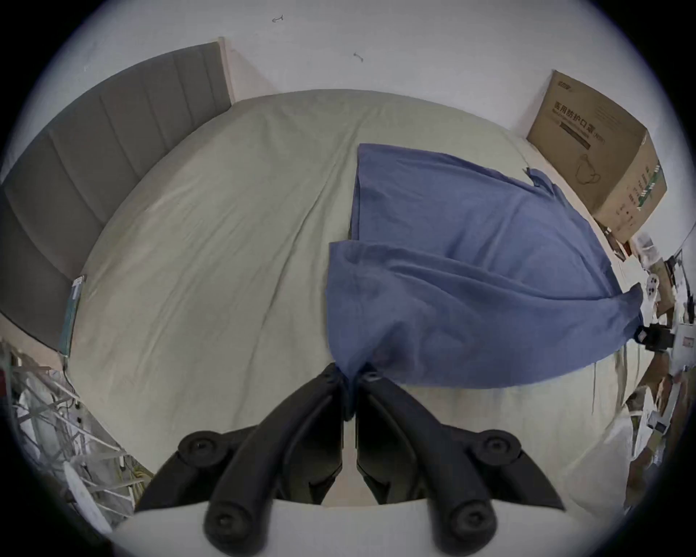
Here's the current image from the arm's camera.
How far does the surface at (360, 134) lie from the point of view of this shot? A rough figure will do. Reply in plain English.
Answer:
Approximately 352 millimeters.
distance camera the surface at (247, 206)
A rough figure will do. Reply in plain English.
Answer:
I'd say 239 millimeters.
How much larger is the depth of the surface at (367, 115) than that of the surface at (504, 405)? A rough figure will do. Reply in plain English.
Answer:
Approximately 289 millimeters.
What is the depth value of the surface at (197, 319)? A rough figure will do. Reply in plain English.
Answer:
Maybe 166 millimeters.
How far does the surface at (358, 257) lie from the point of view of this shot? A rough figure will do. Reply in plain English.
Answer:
About 198 millimeters.
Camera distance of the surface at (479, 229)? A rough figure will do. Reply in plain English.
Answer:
Estimated at 227 millimeters.
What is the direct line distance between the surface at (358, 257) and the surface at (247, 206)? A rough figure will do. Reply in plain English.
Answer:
Straight line: 165 millimeters.
